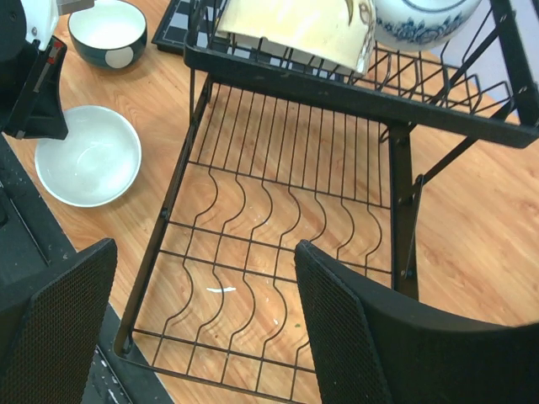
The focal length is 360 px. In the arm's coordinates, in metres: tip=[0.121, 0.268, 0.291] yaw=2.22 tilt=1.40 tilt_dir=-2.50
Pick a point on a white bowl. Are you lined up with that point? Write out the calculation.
White bowl: pixel (89, 163)
Spot straight below the gripper: (192, 348)
Gap right in the picture ≈ -0.135 m
Gap up in the picture ≈ 0.204 m
Picture right, in the arm's axes = (cos(yaw), sin(yaw)) = (cos(2.22), sin(2.22)) = (-0.605, 0.797)
Picture up, in the arm's axes = (-sin(yaw), cos(yaw)) = (-0.797, -0.605)
Move = gap right · picture right + gap up · picture up = -0.135 · (-0.605, 0.797) + 0.204 · (-0.797, -0.605) = (-0.081, -0.231) m
Target = tip + move = (0.121, 0.268) + (-0.081, -0.231) = (0.040, 0.037) m
Distance to move = √((-0.081)² + (-0.231)²) = 0.245 m
Lined up (within 0.02 m)? 0.245 ≥ 0.02, so no
